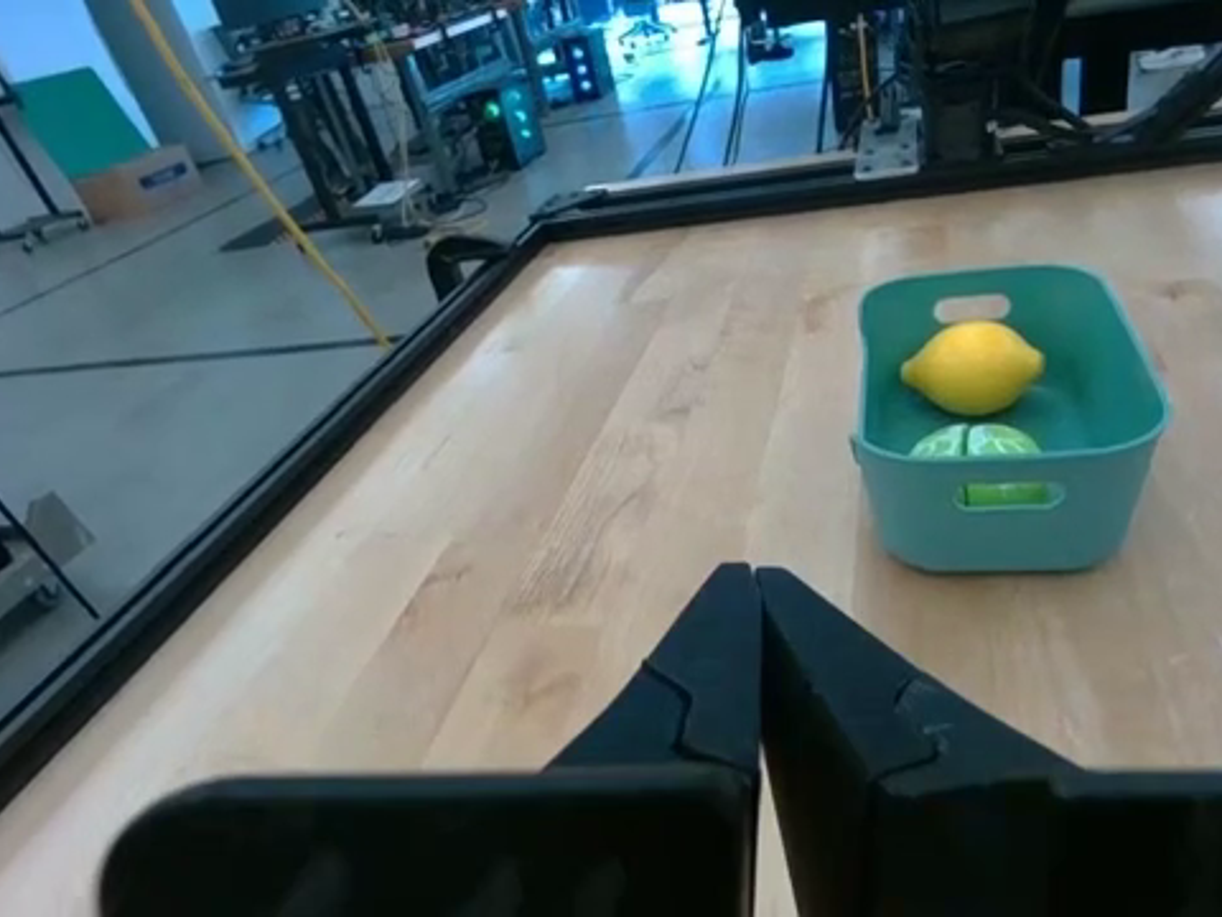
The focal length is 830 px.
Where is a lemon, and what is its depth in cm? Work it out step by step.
Position in the image: (976, 365)
Edge pixels: (937, 404), (1012, 329)
Size in pixels = sqrt((1012 - 937)^2 + (404 - 329)^2) = 106 px
Physical size: about 4.5 cm
Distance = focal length * physical size / size in pixels = 830 * 4.5 / 106 = 35.2 cm
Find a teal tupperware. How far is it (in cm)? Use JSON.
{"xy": [1090, 411], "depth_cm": 34.4}
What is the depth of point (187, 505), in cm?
210.6
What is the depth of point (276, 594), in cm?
37.8
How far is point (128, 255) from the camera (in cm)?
459.8
